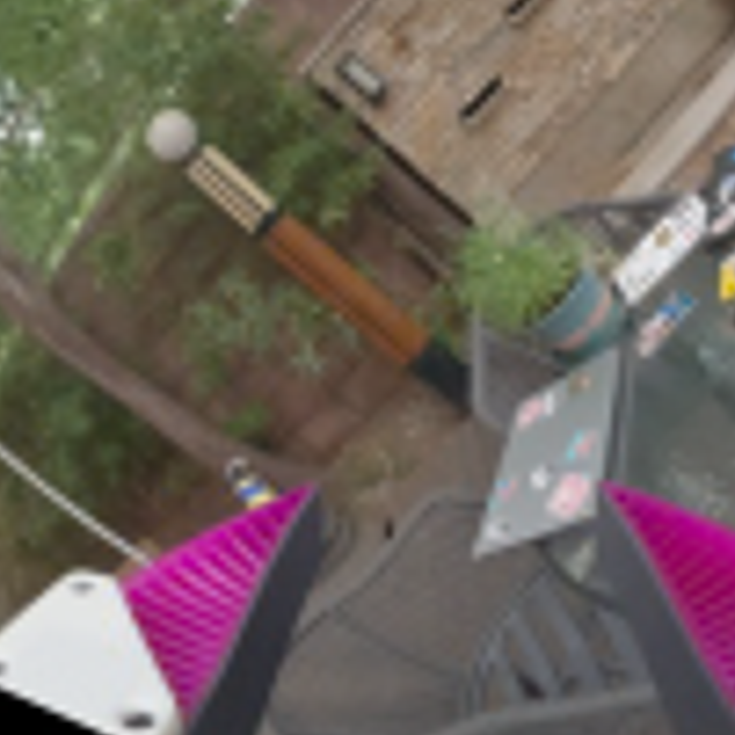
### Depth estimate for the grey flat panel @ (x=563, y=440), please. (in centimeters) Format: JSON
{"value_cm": 88.3}

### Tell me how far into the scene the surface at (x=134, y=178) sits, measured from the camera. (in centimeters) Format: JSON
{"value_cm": 328.9}

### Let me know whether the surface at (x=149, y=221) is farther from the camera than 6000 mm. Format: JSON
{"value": false}

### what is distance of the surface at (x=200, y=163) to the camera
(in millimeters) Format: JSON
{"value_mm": 2835}

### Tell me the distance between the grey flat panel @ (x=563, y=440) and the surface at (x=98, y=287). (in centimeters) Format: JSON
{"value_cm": 333.7}

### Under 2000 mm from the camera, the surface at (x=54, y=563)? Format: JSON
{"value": false}

